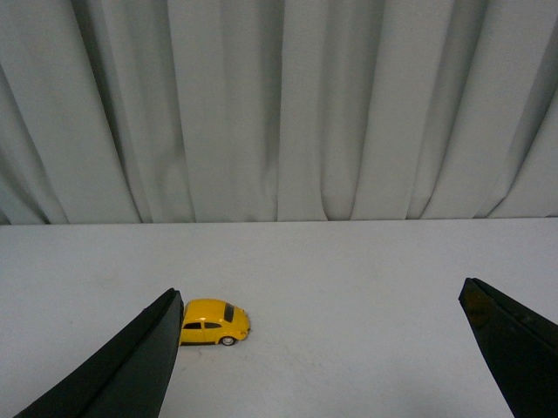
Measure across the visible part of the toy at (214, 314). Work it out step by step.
Actual size ≈ 4.8 cm
Edges: (214, 299), (214, 343)
Apparent size = 343 - 299 = 44 px
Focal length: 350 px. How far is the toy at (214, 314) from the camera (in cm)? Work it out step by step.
Depth = focal length * actual size / apparent size = 350 * 4.8 / 44 = 38.2 cm
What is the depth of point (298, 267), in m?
0.521
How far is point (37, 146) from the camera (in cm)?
52.8
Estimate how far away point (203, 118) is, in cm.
49.6
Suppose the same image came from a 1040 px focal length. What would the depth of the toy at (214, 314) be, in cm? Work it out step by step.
Depth = focal length * actual size / apparent size = 1040 * 4.8 / 44 = 113.5 cm
